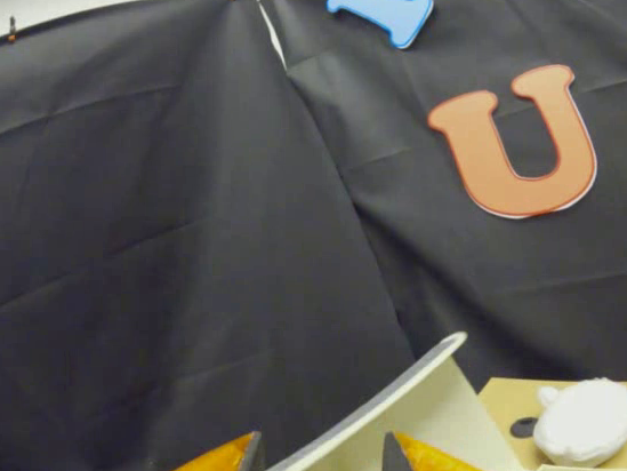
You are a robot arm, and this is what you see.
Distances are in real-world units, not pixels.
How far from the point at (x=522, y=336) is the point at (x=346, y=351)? approximately 42.1 centimeters
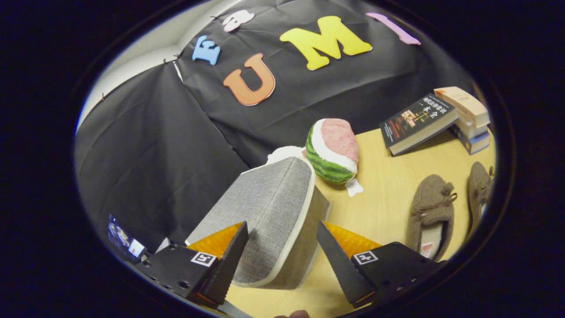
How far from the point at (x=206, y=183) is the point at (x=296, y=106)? approximately 79.5 centimeters
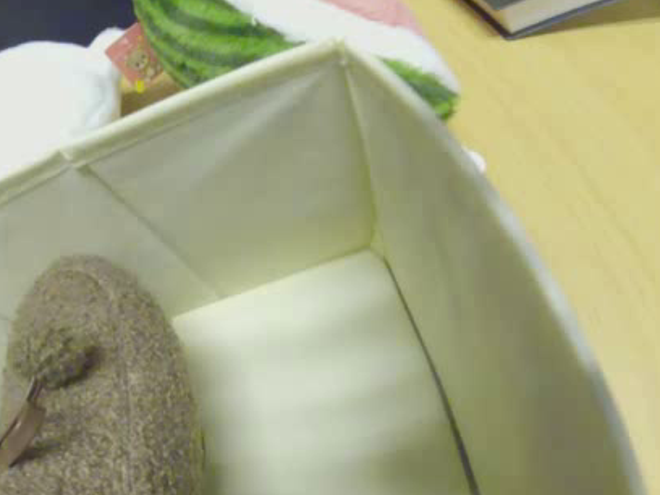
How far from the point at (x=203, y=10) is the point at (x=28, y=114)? approximately 13.4 centimeters
